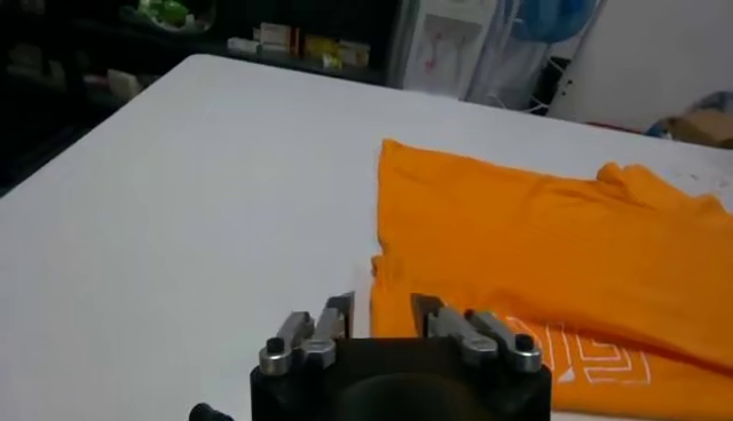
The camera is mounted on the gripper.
### Distance, the surface at (32, 219) to the surface at (576, 110)?
Around 7.8 ft

### Where along the depth axis is the surface at (576, 110), counting from the camera?
Around 6.9 ft

### Looking at this photo, what's the depth of the surface at (435, 56)?
Around 5.2 ft

### Depth of the surface at (383, 271) from the viewer?
Around 1.1 ft

### What margin of depth does the surface at (714, 92) have over the surface at (50, 164)?
Around 5.5 ft

### How far off is the surface at (32, 219) from whoever took this picture?
Around 1.0 ft

### For this image, determine the depth of the surface at (316, 48).
Around 5.9 ft

